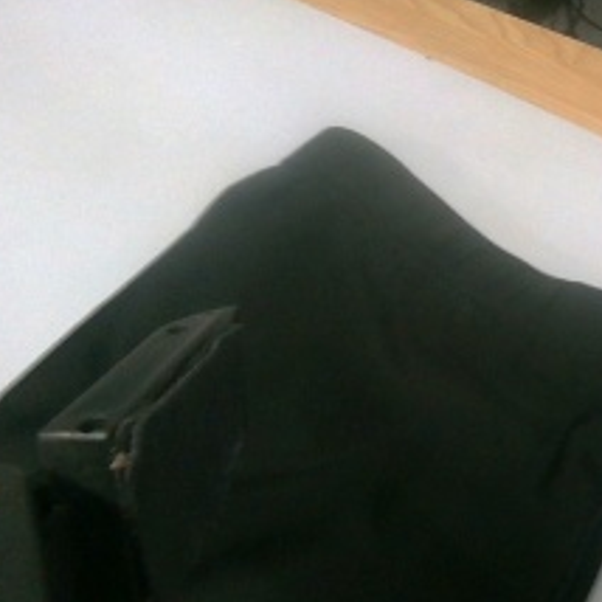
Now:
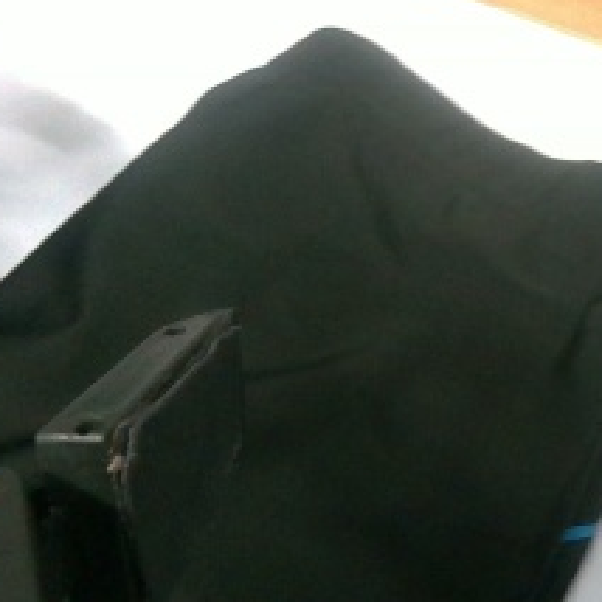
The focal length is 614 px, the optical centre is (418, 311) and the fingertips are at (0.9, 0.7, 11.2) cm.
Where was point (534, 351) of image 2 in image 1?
[520, 467]
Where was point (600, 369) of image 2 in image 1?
[579, 490]
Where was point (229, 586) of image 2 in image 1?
out of view
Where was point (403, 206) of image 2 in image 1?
[405, 316]
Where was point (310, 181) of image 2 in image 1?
[318, 287]
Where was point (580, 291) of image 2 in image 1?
[565, 411]
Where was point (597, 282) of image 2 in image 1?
[580, 403]
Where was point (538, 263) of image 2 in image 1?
[527, 380]
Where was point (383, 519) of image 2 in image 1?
out of view
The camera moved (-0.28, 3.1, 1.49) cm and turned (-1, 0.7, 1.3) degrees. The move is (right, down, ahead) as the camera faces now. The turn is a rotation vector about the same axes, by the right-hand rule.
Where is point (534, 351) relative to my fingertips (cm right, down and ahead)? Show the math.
In image 1: (520, 467)
Lens distortion: small
With the camera's turn undone = (520, 467) rotated by (1, -0.7, -1.3) degrees = (515, 453)
Parallax in y = 453 - 351 = 102 px
Pixels from centre = 453 - 311 = 142 px
Depth = (focal length * move down - pixels from centre * move ahead) / parallax = (614 * 3.1 - 142 * 1.49) / 102 = (1903.4 - 211.58) / 102 = 1691.82 / 102 = 16.6 cm
Right of the camera = (x - centre x) * depth / focal length = (534 - 418) * 16.6 / 614 = 3.1 cm
Down from the camera = (y - centre y) * depth / focal length = (351 - 311) * 16.6 / 614 = 1.1 cm
Offset = (right, down, depth) - fingertips = (3.1, 1.1, 16.6) - (0.9, 0.7, 11.2) = (2.2, 0.4, 5.4) cm
Between the fingers? no
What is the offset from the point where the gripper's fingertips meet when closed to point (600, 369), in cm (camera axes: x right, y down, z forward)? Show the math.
In image 1: (579, 490)
Lens distortion: small
With the camera's turn undone = (579, 490) rotated by (1, -0.7, -1.3) degrees = (574, 474)
Parallax in y = 474 - 369 = 105 px
Pixels from centre = 474 - 311 = 163 px
Depth = (focal length * move down - pixels from centre * move ahead) / parallax = (614 * 3.1 - 163 * 1.49) / 105 = (1903.4 - 242.87) / 105 = 1660.53 / 105 = 15.8 cm
Right of the camera = (x - centre x) * depth / focal length = (600 - 418) * 15.8 / 614 = 4.7 cm
Down from the camera = (y - centre y) * depth / focal length = (369 - 311) * 15.8 / 614 = 1.5 cm
Offset = (right, down, depth) - fingertips = (4.7, 1.5, 15.8) - (0.9, 0.7, 11.2) = (3.8, 0.8, 4.6) cm
Between the fingers? no
